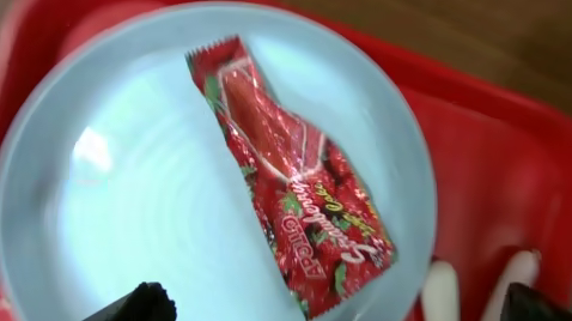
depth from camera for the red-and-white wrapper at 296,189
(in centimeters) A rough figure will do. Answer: The camera is 18 cm from the red-and-white wrapper at 296,189.
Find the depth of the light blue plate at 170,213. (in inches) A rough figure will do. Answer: 7 in from the camera.
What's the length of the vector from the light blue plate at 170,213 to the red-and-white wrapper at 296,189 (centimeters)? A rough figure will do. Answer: Around 6 cm, point to point.
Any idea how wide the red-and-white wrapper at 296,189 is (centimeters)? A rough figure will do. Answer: Close to 5 cm.
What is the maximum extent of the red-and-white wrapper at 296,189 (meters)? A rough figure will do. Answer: around 0.13 m
